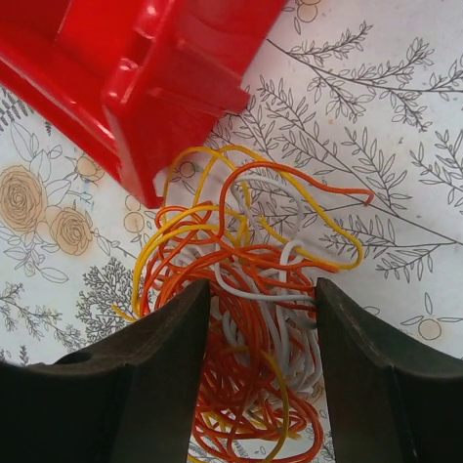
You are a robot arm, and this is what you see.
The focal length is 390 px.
how far sideways is the red bin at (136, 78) from the tool tip
3.4 centimeters to the left

What's the z-distance of the red bin from the camera?
10.4 centimeters

